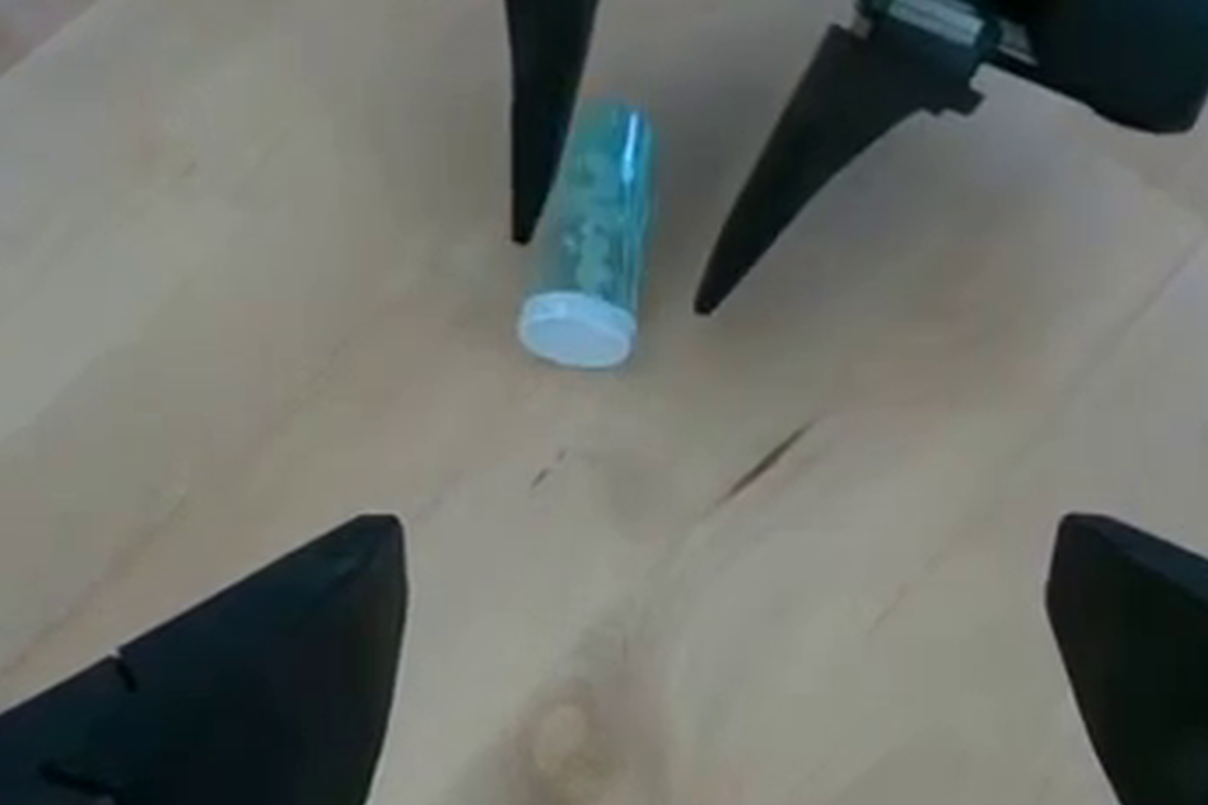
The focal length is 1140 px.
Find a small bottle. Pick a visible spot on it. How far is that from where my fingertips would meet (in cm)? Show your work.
Where the fingertips would meet: pixel (724, 580), depth: about 11.0 cm
Small bottle: pixel (582, 306), depth: about 26.2 cm
Ahead = object depth - fingertip depth = 26.2 - 11.0 = 15.2 cm
Right of the fingertips: about -1.8 cm
Down from the fingertips: about -3.7 cm
Straight-line distance = sqrt(ahead^2 + right^2 + down^2) = sqrt(15.2^2 + (-1.8)^2 + (-3.7)^2) = 15.7 cm
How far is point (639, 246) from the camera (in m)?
0.27
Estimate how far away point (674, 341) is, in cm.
28.3
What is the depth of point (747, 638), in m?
0.26
